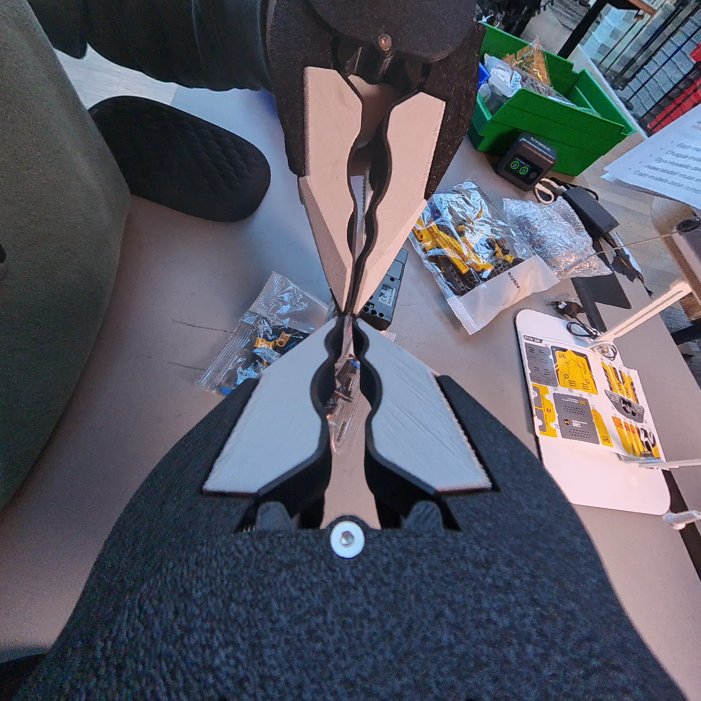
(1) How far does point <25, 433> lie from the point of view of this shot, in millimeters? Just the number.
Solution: 166
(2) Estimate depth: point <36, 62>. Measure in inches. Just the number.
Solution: 6.5
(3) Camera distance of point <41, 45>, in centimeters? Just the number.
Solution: 17.0
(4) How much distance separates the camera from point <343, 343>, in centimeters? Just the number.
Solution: 12.6
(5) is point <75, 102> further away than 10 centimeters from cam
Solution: yes
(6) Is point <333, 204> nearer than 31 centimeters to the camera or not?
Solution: yes
